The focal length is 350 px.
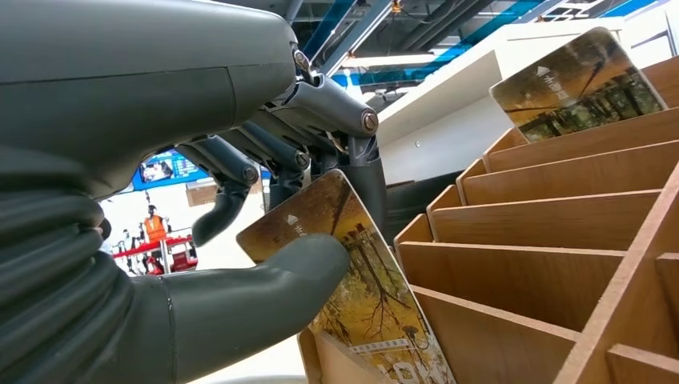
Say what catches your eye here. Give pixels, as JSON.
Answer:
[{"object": "rack", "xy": [560, 264]}, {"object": "room key card", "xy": [352, 272]}]

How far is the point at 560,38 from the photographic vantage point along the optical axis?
379 mm
